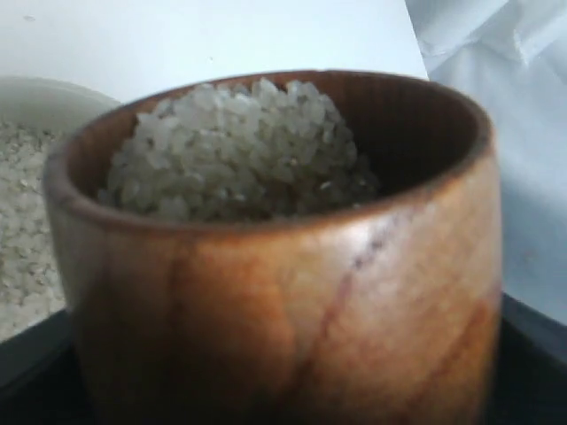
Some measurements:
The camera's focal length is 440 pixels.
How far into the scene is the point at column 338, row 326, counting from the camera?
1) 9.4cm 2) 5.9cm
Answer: 2
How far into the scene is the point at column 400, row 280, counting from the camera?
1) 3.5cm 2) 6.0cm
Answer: 2
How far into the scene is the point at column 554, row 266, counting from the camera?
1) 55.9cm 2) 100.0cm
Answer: 1
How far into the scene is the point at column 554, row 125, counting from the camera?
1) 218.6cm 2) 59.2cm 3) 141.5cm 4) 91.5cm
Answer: 2
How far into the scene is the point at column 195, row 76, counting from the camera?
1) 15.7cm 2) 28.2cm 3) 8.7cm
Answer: 2
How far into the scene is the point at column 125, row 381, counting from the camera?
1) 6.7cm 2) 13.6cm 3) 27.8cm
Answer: 1
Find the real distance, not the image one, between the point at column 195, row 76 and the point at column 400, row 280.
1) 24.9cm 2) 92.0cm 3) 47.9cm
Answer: 1
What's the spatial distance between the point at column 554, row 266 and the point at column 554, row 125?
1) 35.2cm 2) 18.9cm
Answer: 2
